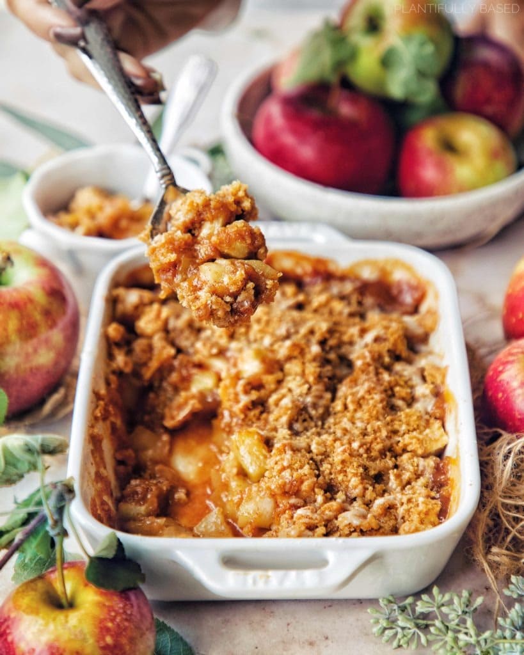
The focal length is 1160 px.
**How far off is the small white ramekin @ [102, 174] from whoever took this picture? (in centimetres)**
Roughly 69.1 centimetres from the viewpoint.

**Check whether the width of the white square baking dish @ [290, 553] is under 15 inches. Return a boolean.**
True

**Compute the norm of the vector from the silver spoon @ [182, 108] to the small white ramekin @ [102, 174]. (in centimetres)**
Straight line: 6.5 centimetres.

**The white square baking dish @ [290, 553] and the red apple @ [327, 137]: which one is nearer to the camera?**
The white square baking dish is the nearer one.

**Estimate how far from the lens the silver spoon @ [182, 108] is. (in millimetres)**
I'd estimate 665 millimetres.

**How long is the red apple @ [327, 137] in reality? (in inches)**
I'd guess 3.3 inches.

